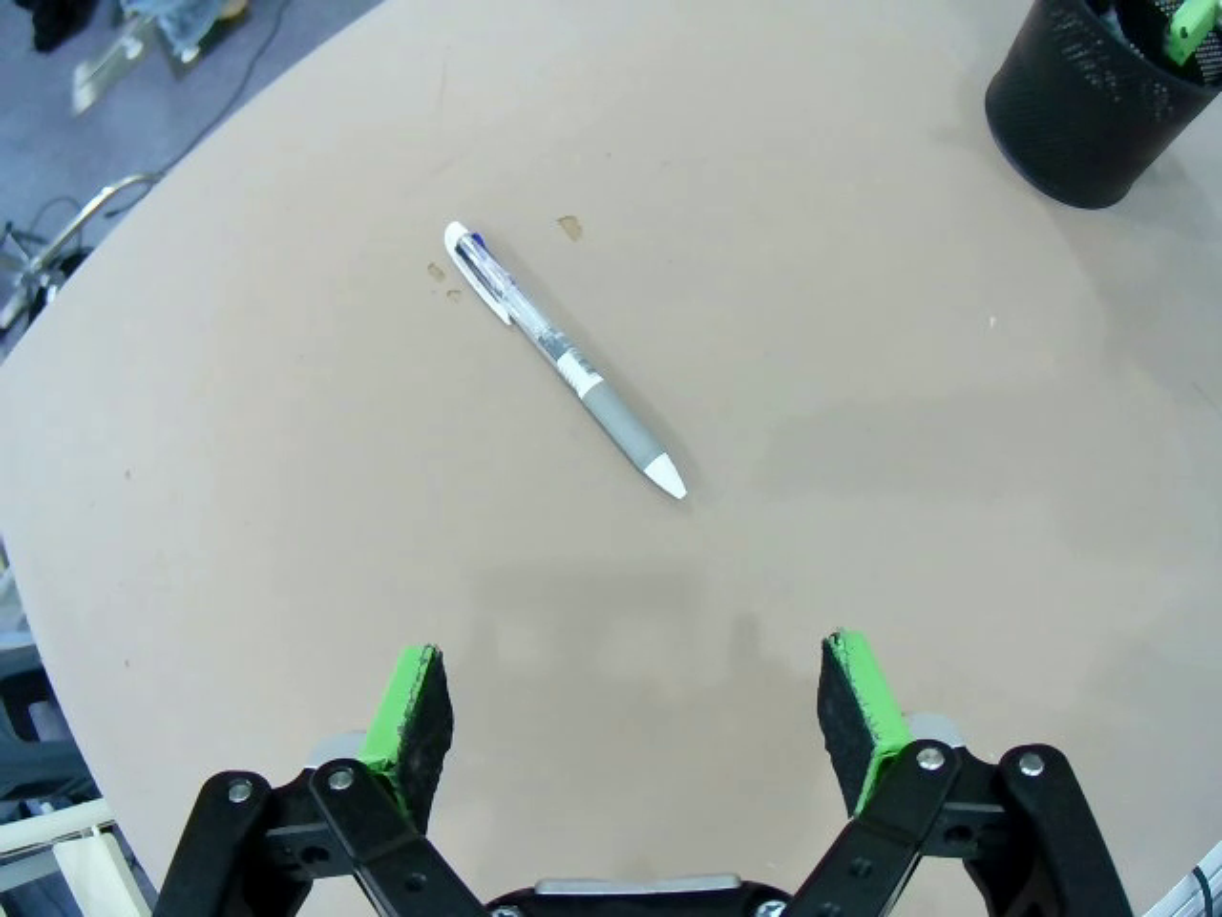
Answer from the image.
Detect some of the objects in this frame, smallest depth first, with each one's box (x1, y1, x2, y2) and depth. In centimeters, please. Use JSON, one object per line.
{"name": "black mesh pen holder", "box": [985, 0, 1222, 208], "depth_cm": 17.8}
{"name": "white and gray pen", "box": [445, 222, 687, 499], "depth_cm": 25.6}

